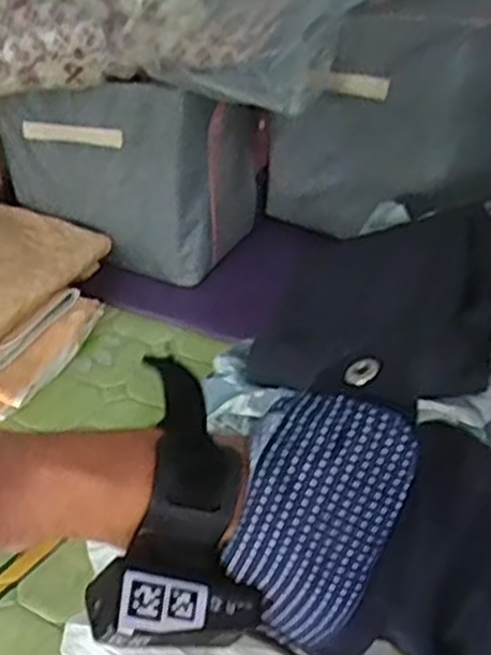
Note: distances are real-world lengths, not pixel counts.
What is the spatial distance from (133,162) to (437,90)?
0.462 metres

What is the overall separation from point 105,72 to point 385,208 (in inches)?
16.63

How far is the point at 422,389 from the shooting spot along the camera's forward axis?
859 millimetres

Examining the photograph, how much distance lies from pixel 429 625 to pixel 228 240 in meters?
1.062

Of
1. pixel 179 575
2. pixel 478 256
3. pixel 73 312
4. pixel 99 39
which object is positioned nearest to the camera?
pixel 179 575

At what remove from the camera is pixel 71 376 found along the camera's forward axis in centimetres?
115.8

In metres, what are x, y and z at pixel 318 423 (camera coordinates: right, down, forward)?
(0.030, 0.040, 0.332)

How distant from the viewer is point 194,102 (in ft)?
3.823

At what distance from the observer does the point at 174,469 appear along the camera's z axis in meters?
0.319

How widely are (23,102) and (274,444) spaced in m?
1.066

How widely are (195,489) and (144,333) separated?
3.228ft

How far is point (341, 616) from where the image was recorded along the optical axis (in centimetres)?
33.5

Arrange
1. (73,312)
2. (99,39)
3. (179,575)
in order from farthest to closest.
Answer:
(73,312) → (99,39) → (179,575)

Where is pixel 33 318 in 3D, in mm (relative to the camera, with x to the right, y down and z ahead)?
(-320, -14, 1211)

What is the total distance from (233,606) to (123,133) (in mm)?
988

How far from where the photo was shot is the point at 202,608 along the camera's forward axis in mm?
311

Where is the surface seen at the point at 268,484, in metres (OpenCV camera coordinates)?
(0.010, 0.064, 0.327)

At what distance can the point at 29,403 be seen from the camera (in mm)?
1104

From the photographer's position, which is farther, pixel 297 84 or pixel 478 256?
pixel 297 84

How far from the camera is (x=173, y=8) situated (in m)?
1.155

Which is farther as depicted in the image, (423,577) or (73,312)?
(73,312)

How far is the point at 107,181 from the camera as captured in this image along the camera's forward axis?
1.282 meters
